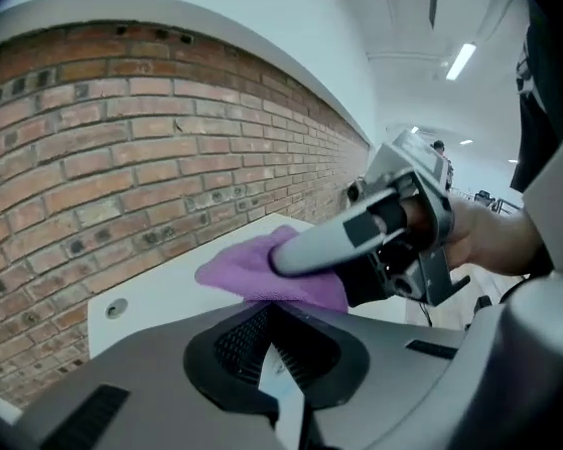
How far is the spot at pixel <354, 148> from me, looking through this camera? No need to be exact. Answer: Somewhere near 196 cm.
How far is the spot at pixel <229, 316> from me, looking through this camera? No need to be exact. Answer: Somewhere near 7 cm.
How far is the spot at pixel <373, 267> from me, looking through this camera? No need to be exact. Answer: Somewhere near 14 cm.
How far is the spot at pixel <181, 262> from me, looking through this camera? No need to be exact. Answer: Somewhere near 40 cm.
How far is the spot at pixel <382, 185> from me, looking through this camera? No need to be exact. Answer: Somewhere near 12 cm.
